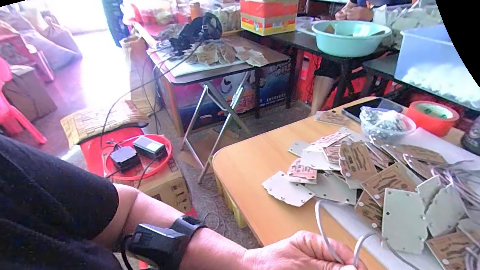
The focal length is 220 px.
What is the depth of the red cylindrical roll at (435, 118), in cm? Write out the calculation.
Opposite edges: (409, 105), (453, 126)
Real size ≈ 12.6 cm
Size in the image = √((453 − 409)² + (126 − 105)²) = 49 px
Depth = focal length × real size ÷ size in the image = 220 × 12.6 ÷ 49 = 56.6 cm
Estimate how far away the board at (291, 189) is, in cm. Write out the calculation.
Opposite edges: (268, 178), (305, 203)
Real size ≈ 8.2 cm
Size in the image = √((305 − 268)² + (203 − 178)²) = 45 px
Depth = focal length × real size ÷ size in the image = 220 × 8.2 ÷ 45 = 40.1 cm
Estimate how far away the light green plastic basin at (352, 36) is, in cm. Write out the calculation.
Opposite edges: (312, 30), (391, 30)
Real size ≈ 37.3 cm
Size in the image = 391 − 312 = 79 px
Depth = focal length × real size ÷ size in the image = 220 × 37.3 ÷ 79 = 103.9 cm
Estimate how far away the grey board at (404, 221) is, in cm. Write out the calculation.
Opposite edges: (404, 190), (404, 252)
Real size ≈ 9.0 cm
Size in the image = 252 − 190 = 62 px
Depth = focal length × real size ÷ size in the image = 220 × 9.0 ÷ 62 = 31.9 cm
